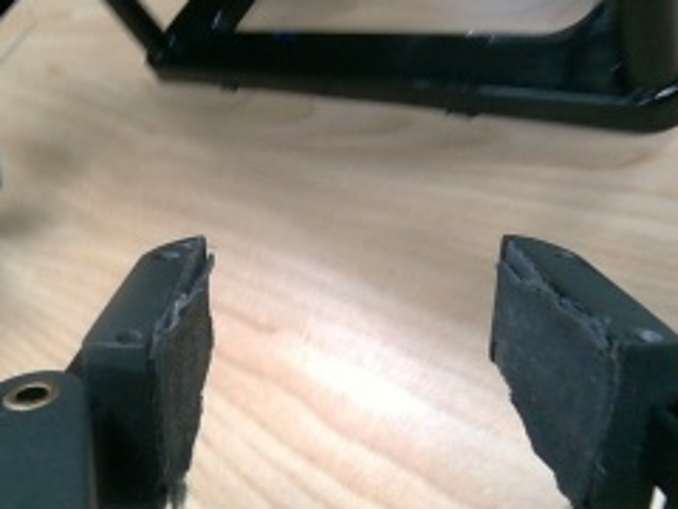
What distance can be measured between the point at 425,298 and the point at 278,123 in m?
0.120

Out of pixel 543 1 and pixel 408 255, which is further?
pixel 543 1

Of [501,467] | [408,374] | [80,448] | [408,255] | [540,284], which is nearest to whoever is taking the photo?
[80,448]

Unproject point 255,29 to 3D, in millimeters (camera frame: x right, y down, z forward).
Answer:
(-41, -111, 299)

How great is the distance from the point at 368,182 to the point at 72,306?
0.144 meters

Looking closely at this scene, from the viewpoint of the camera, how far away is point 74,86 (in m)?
0.387

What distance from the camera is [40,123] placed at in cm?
38.2

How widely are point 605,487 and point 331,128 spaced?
0.649 feet

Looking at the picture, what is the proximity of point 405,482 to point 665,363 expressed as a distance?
0.356 feet

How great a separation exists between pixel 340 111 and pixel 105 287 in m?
0.127

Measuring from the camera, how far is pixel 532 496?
0.151 metres

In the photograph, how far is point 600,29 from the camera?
202mm

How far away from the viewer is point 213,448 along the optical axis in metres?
0.197

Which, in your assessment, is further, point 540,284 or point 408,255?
point 408,255

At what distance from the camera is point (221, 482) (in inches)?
7.45

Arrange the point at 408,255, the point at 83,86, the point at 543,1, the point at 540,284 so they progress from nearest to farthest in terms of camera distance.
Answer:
the point at 540,284 < the point at 408,255 < the point at 543,1 < the point at 83,86

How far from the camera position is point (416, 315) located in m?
0.191

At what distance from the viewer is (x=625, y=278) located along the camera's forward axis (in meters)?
0.169

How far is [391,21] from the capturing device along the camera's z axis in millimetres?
276

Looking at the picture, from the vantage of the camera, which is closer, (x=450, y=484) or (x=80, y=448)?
(x=80, y=448)

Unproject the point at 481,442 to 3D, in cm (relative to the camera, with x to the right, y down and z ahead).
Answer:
(3.7, 4.9, 16.3)

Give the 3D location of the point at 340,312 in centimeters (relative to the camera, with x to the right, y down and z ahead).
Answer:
(0.0, 1.9, 20.4)

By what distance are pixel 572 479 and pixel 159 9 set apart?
0.392 meters
